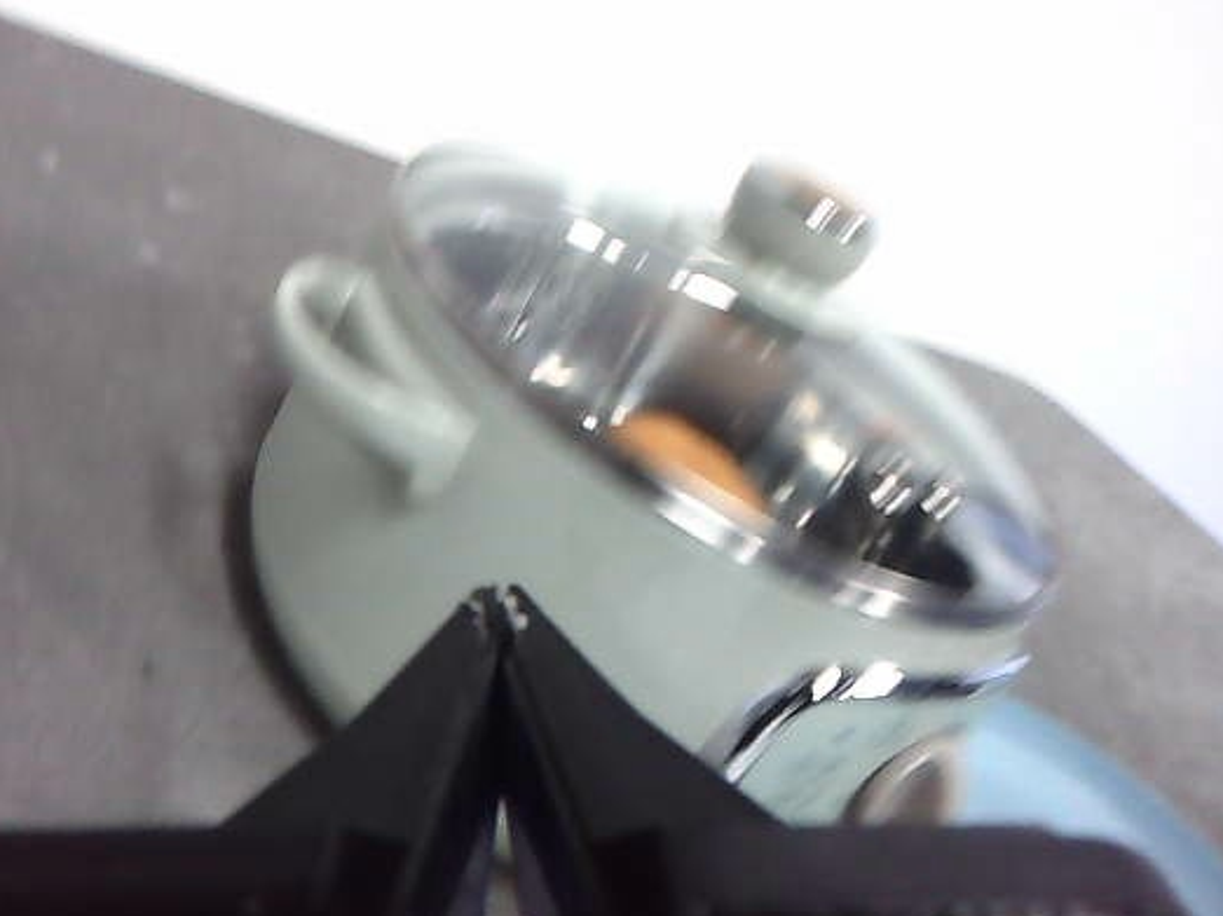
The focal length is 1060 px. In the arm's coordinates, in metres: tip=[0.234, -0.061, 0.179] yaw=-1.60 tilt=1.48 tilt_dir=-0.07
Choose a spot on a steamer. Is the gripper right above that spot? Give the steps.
Steamer: at (504, 549)
Spot straight below the gripper: below the image
Gap right in the image ≈ 0.028 m
Gap up in the image ≈ 0.111 m
Image right, in the arm's axes = (cos(yaw), sin(yaw)) = (cos(-1.60), sin(-1.60)) = (-0.029, -1.000)
Image up, in the arm's axes = (-sin(yaw), cos(yaw)) = (1.000, -0.029)
Move = gap right × image right + gap up × image up = 0.028 × (-0.029, -1.000) + 0.111 × (1.000, -0.029) = (0.110, -0.031) m
Target = tip + move = (0.234, -0.061) + (0.110, -0.031) = (0.344, -0.092) m
Distance to move = √(0.110² + (-0.031)²) = 0.114 m
Lined up (within 0.02 m)? 0.114 ≥ 0.02, so no
